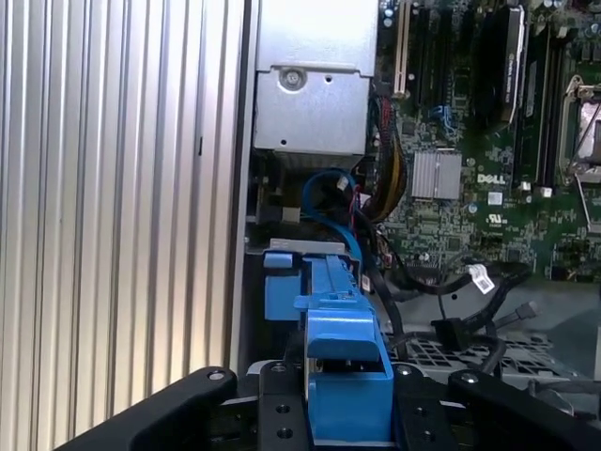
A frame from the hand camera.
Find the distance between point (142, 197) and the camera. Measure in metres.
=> The camera is 0.377 metres from point (142, 197).
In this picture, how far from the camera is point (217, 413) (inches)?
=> The camera is 4.0 inches from point (217, 413).
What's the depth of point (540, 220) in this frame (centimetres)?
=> That's 34.7 centimetres.
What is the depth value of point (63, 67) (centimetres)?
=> 37.1 centimetres from the camera.
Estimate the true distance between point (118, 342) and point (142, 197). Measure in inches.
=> 6.0 inches or so.
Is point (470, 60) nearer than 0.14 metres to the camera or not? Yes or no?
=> No.
